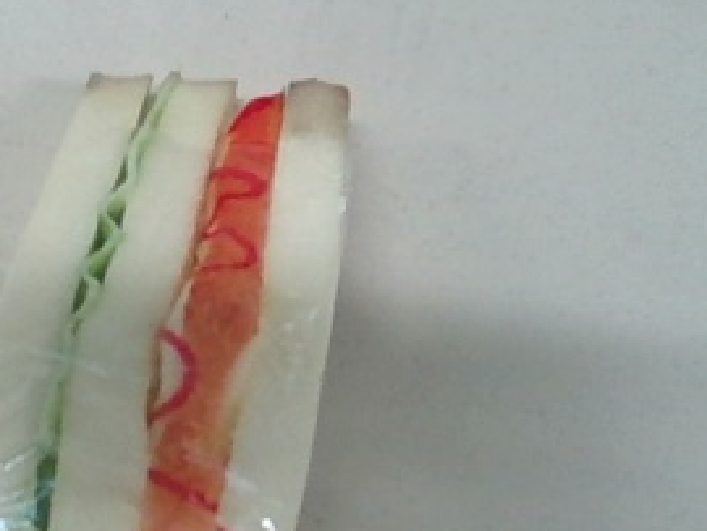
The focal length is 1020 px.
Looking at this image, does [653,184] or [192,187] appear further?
[653,184]

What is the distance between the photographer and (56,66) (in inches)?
7.51

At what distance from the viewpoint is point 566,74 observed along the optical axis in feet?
0.687

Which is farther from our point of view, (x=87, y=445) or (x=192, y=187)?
(x=192, y=187)

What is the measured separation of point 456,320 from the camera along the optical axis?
0.213 meters

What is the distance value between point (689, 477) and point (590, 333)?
1.57 inches

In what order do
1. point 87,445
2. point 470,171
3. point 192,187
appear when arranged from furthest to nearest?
point 470,171
point 192,187
point 87,445

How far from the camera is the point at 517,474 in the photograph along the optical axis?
220 millimetres

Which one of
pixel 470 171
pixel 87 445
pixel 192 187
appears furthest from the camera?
pixel 470 171

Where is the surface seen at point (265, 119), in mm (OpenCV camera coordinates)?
(-15, -24, 172)

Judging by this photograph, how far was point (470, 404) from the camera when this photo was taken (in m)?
0.216

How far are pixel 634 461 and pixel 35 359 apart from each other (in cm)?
14.1

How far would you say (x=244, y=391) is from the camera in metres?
0.132

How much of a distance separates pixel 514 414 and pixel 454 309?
0.086ft

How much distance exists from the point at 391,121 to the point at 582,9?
4.1 centimetres

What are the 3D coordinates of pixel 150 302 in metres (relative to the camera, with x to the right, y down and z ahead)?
(-0.028, 0.005, 0.137)

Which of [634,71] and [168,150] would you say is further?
[634,71]

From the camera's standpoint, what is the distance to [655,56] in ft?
0.696

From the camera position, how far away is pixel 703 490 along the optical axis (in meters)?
0.228

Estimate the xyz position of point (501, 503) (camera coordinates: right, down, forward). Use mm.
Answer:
(31, 51, 220)

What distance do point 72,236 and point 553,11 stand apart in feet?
0.353

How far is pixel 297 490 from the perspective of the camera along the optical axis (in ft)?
0.427

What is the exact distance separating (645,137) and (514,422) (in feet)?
0.203
